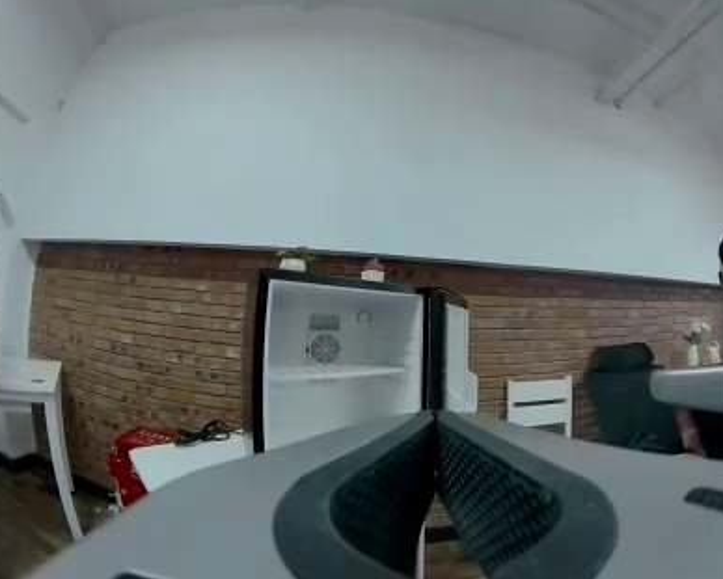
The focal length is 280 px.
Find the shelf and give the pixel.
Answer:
(328, 373)

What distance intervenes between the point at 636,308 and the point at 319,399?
6.305 feet

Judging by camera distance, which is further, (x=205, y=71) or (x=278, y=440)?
(x=205, y=71)

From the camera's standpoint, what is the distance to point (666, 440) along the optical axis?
726mm

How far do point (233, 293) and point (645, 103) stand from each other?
3.42m

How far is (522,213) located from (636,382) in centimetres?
106.4

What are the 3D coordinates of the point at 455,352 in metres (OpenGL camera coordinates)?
(0.293, -0.206, -0.848)

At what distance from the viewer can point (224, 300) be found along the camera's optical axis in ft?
4.28

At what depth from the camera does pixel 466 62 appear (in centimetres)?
136.1

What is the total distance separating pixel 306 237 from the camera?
4.045 feet

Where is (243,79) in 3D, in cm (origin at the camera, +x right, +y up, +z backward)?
(-71.3, 113.7, -134.4)

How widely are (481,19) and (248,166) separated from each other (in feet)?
6.01

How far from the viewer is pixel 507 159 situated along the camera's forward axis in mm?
1271

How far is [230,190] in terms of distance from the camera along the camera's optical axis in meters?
1.26

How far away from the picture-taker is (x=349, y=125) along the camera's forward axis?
4.255ft

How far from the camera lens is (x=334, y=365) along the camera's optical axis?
31.56 inches

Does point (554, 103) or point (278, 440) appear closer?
point (278, 440)
